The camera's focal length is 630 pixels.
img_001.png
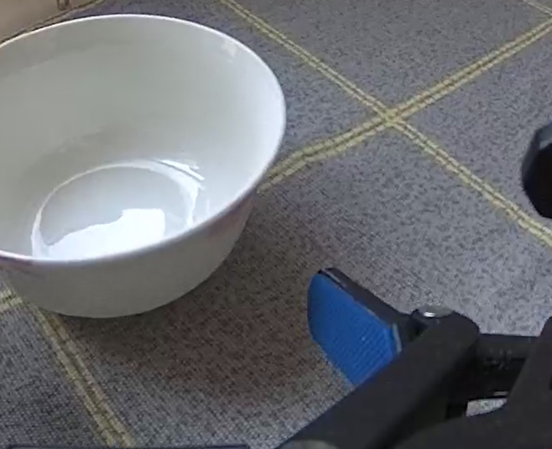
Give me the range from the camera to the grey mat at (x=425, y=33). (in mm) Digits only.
300

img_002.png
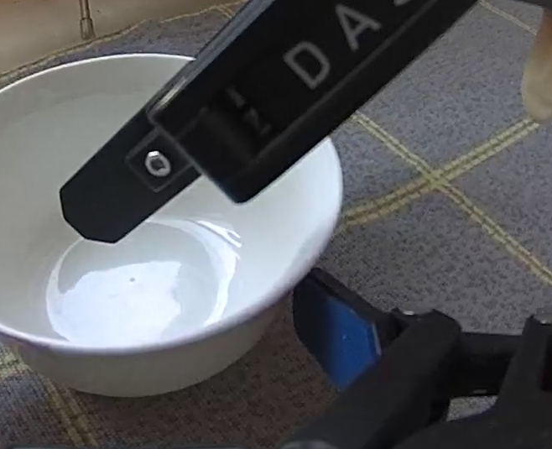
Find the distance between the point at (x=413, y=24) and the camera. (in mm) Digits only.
73

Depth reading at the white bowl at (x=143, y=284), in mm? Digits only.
172

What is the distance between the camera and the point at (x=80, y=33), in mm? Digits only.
300

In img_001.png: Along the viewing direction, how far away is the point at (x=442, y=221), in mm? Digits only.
220

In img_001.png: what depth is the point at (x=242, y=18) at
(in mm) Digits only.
303

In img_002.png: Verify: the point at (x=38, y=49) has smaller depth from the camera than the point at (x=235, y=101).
no

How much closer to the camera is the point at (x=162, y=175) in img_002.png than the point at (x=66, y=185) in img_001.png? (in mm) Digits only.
109

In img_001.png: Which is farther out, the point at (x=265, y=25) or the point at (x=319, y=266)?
point at (x=265, y=25)

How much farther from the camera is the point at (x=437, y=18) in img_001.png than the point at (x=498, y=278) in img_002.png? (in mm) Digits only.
103

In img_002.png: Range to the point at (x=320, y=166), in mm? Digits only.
161

